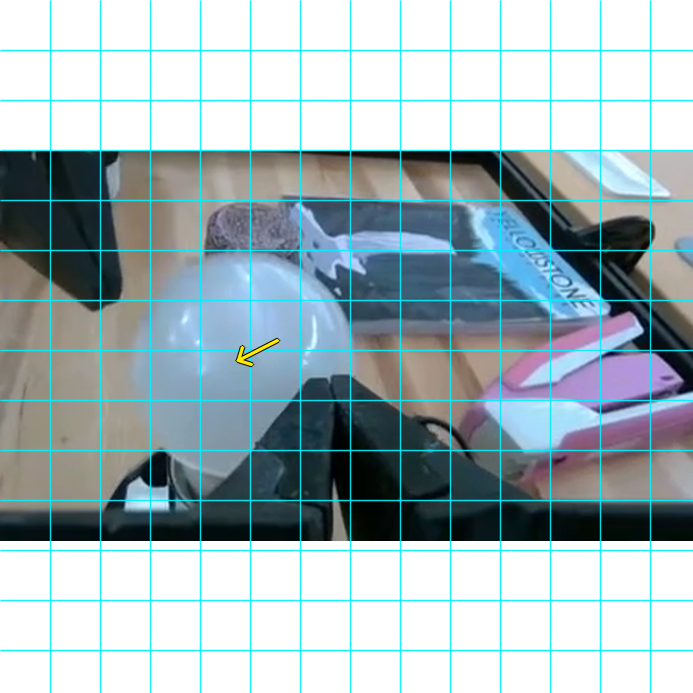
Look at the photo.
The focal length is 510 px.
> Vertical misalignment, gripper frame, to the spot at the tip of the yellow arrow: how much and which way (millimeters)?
5 mm up
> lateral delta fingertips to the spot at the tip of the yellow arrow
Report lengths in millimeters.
20 mm left
